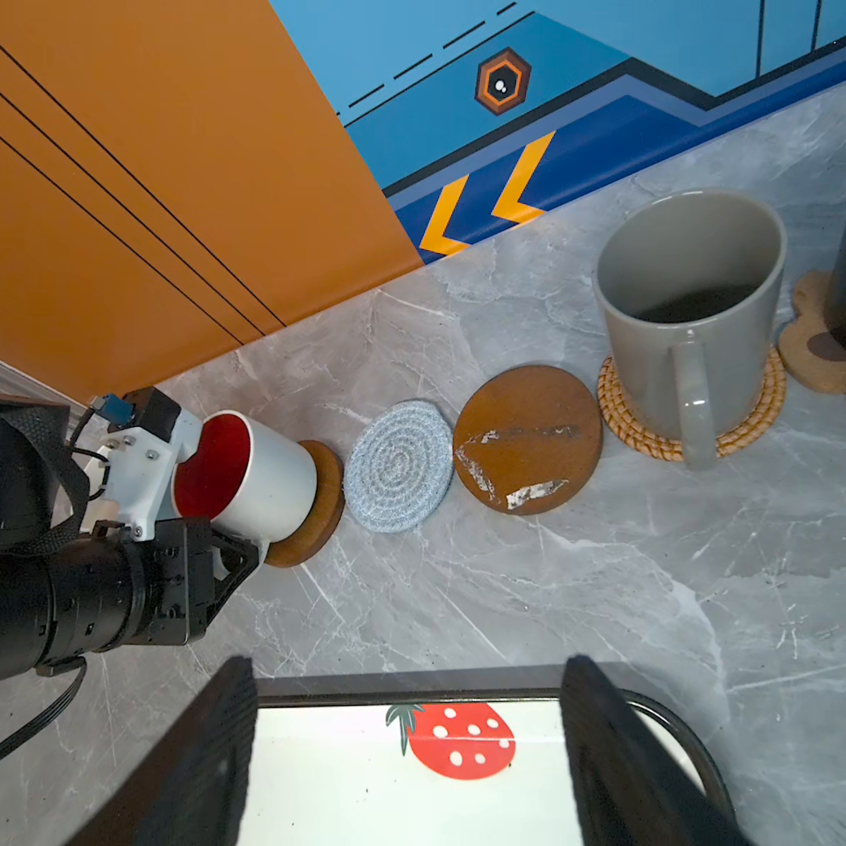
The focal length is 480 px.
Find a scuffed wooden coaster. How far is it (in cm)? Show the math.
Position in the image: (526, 439)
Edge pixels: (473, 495), (585, 384)
Size in pixels = sqrt((585 - 473)^2 + (495 - 384)^2) = 158 px
True size ≈ 10.9 cm
Distance from the camera = focal length * true size / size in pixels = 480 * 10.9 / 158 = 33.1 cm
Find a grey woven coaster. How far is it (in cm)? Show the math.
Position in the image: (397, 466)
Edge pixels: (395, 404), (402, 532)
Size in pixels = sqrt((402 - 395)^2 + (532 - 404)^2) = 128 px
True size ≈ 10.8 cm
Distance from the camera = focal length * true size / size in pixels = 480 * 10.8 / 128 = 40.5 cm
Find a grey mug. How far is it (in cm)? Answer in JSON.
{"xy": [692, 293], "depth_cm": 27.3}
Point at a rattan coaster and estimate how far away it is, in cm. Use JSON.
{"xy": [757, 418], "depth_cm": 28.3}
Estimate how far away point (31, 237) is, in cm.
50.5
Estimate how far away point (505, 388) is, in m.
0.370
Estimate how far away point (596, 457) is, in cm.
31.6
